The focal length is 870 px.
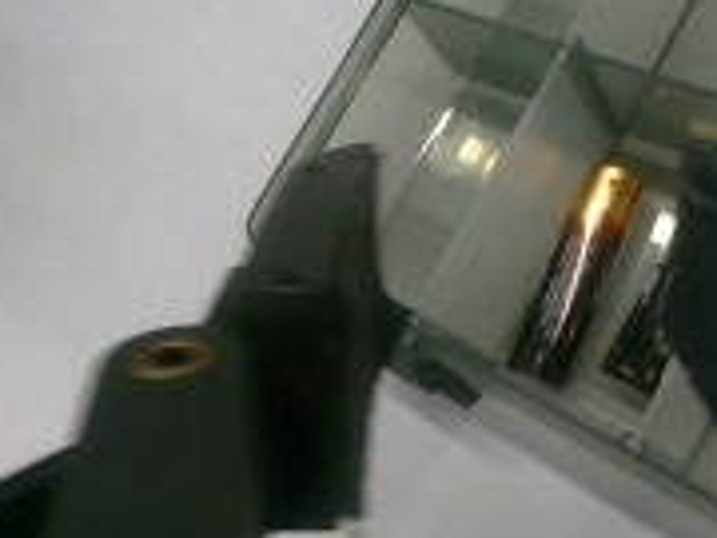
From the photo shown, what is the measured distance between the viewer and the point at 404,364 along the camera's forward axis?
0.179 metres

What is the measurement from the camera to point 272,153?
25.3cm

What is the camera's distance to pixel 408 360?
6.96 inches

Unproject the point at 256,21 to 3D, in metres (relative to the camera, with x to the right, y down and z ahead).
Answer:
(-0.031, -0.077, 0.274)

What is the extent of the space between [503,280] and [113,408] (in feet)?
0.407

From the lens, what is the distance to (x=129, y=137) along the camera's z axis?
28.6 centimetres

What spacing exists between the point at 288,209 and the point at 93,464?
0.124ft

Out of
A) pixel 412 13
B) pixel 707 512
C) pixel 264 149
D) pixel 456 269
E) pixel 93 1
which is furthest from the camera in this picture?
pixel 93 1

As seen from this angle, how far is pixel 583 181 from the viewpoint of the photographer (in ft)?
0.623

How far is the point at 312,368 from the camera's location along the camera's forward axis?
0.259ft

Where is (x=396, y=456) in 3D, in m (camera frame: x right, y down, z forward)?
(0.009, 0.044, 0.204)

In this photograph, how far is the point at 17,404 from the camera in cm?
27.3

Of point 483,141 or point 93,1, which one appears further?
point 93,1

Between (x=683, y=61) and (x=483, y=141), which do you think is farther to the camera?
(x=483, y=141)

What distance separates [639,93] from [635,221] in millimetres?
34

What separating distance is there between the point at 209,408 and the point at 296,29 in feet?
0.695

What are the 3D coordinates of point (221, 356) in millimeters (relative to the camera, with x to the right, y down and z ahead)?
(-11, 7, 75)

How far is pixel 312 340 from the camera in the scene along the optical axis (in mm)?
78

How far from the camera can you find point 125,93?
0.294 metres

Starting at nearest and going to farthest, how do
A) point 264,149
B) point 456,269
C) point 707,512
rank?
1. point 707,512
2. point 456,269
3. point 264,149

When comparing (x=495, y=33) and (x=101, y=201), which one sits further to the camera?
(x=101, y=201)

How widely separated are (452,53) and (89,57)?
15.3cm
